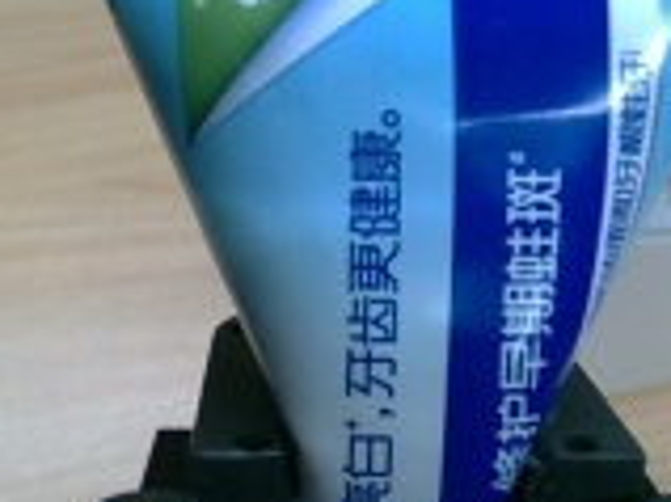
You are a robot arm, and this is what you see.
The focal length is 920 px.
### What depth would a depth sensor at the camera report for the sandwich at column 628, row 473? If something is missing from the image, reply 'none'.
none

### depth of the tube at column 449, row 204
If something is missing from the image, reply 'none'.
6.8 cm

